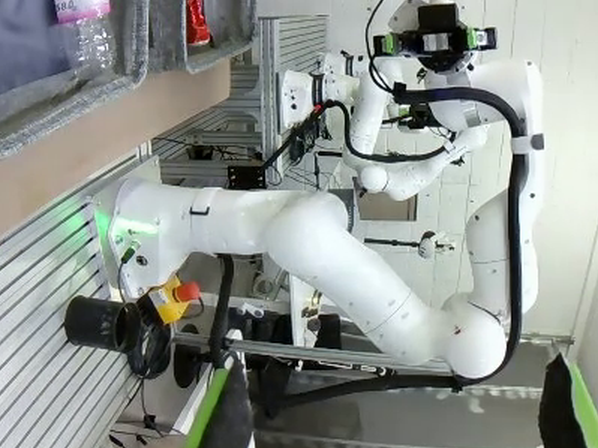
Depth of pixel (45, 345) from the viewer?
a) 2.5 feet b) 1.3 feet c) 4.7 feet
a

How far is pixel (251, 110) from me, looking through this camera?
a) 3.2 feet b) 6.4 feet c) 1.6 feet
b

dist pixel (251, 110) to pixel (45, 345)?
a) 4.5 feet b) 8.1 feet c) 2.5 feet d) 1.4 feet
a

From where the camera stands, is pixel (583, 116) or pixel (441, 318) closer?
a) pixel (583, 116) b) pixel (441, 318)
b

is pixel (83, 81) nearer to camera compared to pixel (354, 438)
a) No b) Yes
b

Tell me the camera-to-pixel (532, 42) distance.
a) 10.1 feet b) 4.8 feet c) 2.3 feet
a

